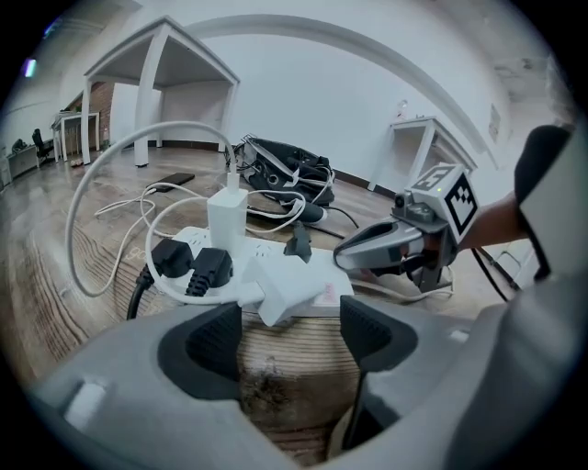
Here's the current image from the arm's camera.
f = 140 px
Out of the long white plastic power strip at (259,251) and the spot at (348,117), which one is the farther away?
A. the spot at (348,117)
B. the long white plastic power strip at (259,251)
A. the spot at (348,117)

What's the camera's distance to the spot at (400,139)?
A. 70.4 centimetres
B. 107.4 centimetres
B. 107.4 centimetres

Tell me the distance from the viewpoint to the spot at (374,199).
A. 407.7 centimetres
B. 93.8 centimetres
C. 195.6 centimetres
B. 93.8 centimetres

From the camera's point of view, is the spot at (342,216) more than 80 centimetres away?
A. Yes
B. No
B. No

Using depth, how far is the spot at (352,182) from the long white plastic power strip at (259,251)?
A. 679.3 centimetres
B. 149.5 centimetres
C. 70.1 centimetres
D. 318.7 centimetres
B. 149.5 centimetres

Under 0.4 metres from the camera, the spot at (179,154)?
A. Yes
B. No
B. No

